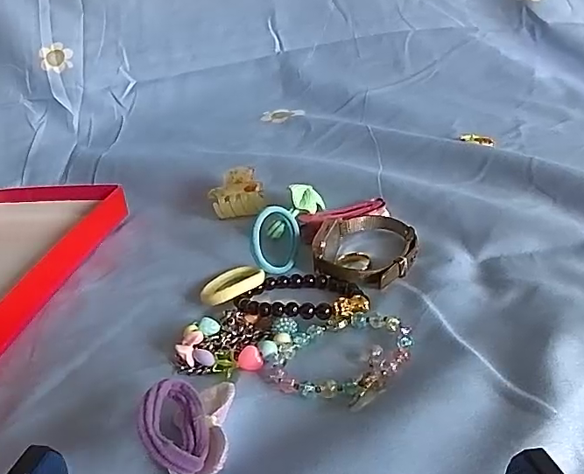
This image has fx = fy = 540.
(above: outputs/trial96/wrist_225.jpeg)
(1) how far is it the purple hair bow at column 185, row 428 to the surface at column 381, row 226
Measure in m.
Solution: 0.189 metres
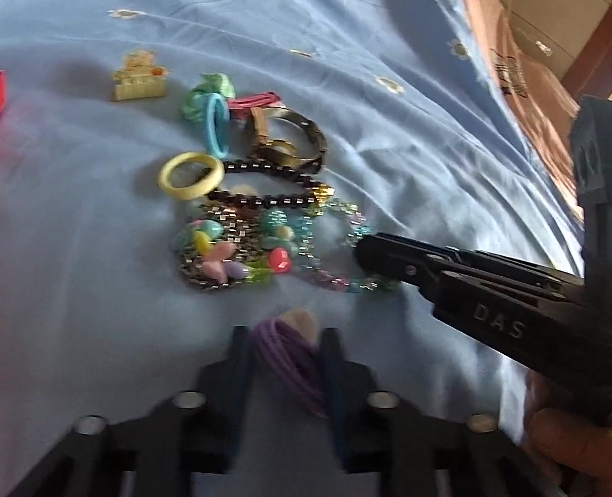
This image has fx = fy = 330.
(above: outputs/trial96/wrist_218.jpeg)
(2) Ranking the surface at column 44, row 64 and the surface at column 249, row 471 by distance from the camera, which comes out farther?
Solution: The surface at column 44, row 64
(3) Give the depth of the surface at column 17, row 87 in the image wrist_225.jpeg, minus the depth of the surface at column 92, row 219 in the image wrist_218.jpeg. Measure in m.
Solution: 0.504 metres
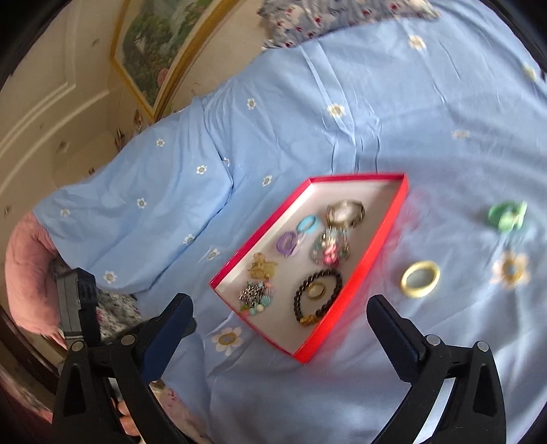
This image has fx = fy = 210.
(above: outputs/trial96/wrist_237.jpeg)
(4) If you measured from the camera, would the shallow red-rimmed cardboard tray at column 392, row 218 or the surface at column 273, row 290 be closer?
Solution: The shallow red-rimmed cardboard tray at column 392, row 218
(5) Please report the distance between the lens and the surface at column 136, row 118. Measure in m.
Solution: 1.529 metres
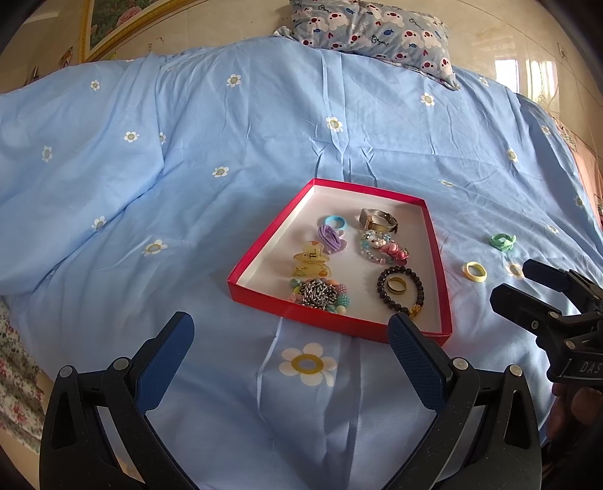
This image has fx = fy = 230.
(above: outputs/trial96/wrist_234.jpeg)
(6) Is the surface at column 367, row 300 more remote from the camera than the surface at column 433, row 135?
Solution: No
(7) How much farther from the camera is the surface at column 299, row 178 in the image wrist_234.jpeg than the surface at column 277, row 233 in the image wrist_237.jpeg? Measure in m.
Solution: 0.155 metres
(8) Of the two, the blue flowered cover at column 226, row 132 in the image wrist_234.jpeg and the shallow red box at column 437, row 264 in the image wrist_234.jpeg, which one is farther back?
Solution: The blue flowered cover
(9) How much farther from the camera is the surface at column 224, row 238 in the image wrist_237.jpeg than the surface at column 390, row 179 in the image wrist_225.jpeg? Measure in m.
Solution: 0.199 metres
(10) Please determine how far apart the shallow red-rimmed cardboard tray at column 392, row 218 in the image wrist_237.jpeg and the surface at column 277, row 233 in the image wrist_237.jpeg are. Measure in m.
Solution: 0.205 metres
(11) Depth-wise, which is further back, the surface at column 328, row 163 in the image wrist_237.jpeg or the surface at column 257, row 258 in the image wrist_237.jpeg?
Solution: The surface at column 328, row 163 in the image wrist_237.jpeg
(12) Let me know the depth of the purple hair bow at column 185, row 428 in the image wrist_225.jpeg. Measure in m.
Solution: 0.199 metres
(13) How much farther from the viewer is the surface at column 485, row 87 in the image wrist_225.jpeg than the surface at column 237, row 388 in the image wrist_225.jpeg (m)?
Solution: 0.279 metres
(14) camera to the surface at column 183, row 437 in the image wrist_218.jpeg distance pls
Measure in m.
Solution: 0.063 metres
